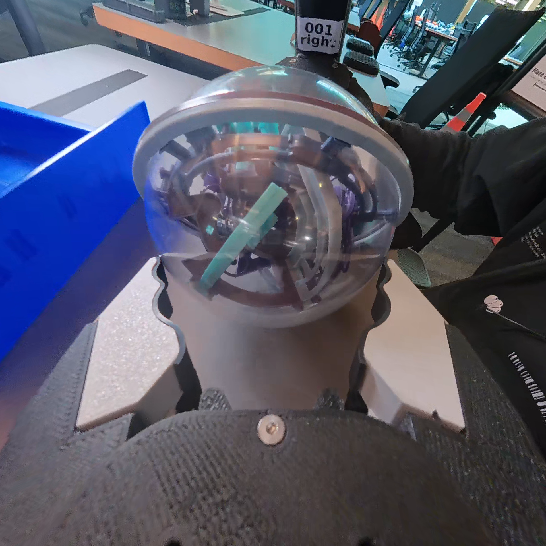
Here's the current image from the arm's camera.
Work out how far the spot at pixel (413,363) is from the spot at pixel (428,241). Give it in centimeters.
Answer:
Around 89.4 centimeters, point to point.
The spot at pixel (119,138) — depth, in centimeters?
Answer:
Estimated at 22.2 centimeters.
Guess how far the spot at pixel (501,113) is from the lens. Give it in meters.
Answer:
The spot at pixel (501,113) sits about 3.322 meters away.
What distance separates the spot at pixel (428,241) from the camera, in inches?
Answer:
Roughly 31.4 inches from the viewpoint.
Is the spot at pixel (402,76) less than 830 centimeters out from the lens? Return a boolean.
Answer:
true
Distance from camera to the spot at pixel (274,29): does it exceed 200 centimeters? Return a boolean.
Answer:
false
